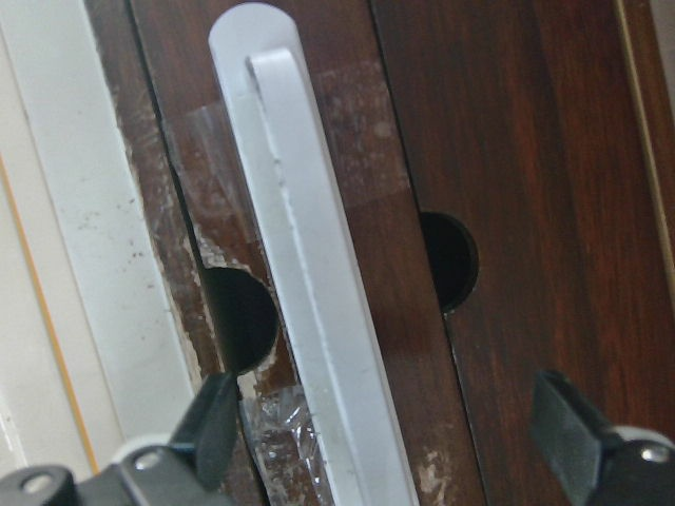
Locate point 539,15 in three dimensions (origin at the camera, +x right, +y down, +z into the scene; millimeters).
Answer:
(73, -89, 185)

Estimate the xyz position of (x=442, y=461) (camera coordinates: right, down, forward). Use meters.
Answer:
(0.036, 0.079, 0.186)

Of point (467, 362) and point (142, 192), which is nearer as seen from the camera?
point (142, 192)

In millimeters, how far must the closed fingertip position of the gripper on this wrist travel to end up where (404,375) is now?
25

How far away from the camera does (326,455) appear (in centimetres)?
17.1

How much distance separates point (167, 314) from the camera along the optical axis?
169 mm

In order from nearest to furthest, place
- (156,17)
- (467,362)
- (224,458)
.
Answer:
(224,458) < (156,17) < (467,362)

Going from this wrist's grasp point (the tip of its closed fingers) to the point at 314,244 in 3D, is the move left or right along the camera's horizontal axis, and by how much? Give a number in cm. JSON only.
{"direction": "left", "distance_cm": 2.0}

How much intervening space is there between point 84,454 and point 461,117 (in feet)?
0.583

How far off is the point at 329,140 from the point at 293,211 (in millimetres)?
46

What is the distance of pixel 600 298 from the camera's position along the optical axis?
0.195 metres

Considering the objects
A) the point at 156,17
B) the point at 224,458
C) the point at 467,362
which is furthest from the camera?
the point at 467,362

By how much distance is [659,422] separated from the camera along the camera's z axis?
8.03 inches

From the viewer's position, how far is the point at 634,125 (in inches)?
7.63

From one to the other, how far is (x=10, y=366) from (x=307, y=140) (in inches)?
4.91

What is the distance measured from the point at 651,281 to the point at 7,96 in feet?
0.800

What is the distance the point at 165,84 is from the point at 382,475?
14.0cm

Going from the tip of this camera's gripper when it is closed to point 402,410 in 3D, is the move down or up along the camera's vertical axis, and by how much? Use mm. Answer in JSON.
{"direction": "down", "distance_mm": 20}

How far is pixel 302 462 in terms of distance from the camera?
0.174 metres

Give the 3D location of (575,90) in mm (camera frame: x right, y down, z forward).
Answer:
(88, -62, 189)

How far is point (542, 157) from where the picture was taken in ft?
0.617

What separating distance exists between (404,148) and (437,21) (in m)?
0.047

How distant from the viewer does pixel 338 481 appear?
0.563ft

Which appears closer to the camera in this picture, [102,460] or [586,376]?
[102,460]

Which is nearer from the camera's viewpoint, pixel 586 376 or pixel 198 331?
pixel 198 331

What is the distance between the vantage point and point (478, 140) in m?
0.183

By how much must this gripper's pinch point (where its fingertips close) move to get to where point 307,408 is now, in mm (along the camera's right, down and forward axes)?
(-25, 16, 13)
